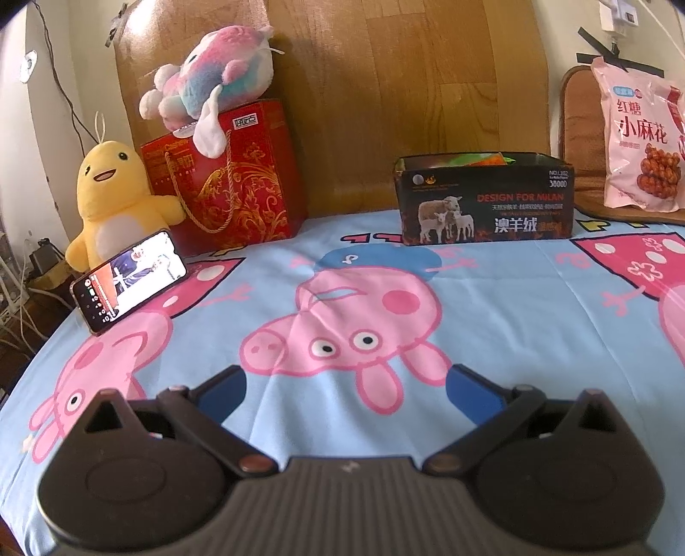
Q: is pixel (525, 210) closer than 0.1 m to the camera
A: no
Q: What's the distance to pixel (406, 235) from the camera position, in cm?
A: 33.4 cm
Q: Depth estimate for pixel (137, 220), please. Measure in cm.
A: 34.2 cm
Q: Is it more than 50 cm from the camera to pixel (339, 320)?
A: no
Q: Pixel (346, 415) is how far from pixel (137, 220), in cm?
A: 36.2 cm
